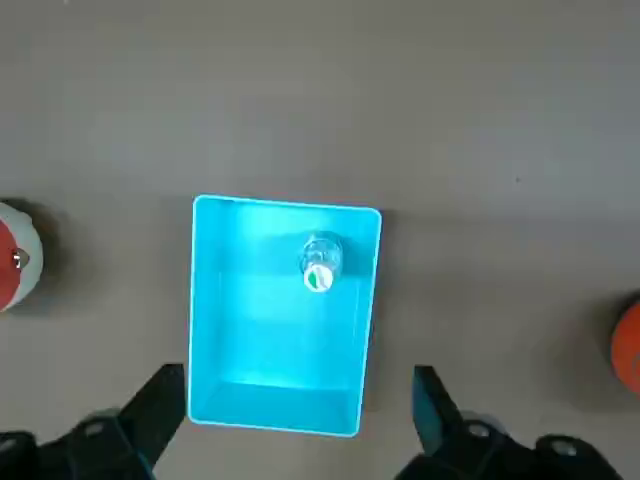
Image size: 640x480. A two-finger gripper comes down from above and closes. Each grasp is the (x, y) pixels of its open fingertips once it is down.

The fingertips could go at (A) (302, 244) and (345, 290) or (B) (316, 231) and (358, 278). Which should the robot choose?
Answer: A

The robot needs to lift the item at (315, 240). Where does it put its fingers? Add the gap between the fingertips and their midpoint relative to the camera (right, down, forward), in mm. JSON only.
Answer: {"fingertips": [[298, 261], [343, 268]], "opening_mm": 52, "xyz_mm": [-1, 23, 453]}

